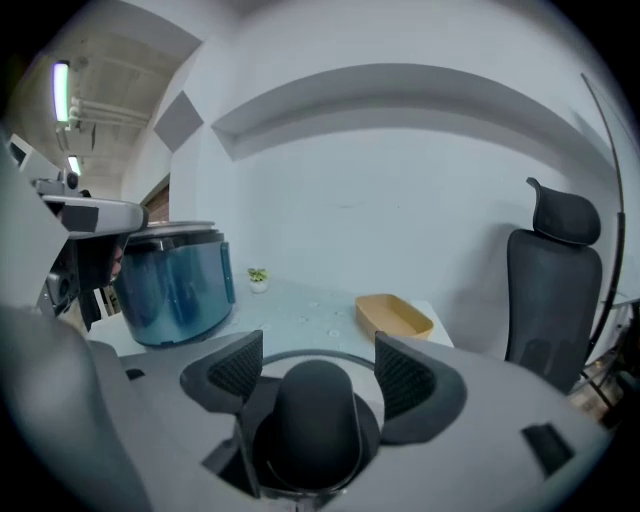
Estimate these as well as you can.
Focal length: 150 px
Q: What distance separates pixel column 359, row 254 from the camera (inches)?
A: It's 20.8 in away.
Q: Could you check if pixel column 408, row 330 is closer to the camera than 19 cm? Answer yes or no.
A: No
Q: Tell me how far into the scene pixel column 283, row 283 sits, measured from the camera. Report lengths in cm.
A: Looks like 57.3 cm.
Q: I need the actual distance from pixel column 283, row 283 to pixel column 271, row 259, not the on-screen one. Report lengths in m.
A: Close to 0.152 m.
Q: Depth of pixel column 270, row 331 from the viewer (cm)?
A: 28.4 cm.
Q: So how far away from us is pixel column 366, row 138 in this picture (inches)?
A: It's roughly 17.1 in from the lens.
